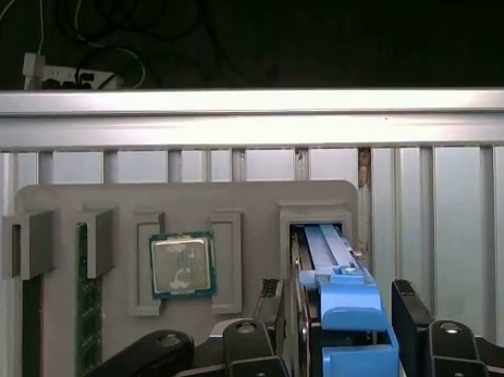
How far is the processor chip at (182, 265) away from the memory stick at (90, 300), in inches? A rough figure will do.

approx 2 in

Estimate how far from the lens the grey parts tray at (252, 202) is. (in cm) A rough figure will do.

Roughly 26 cm from the viewpoint.

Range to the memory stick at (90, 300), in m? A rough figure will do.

I'd say 0.24 m.

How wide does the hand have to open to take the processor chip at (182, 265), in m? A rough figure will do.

It measures about 0.04 m.

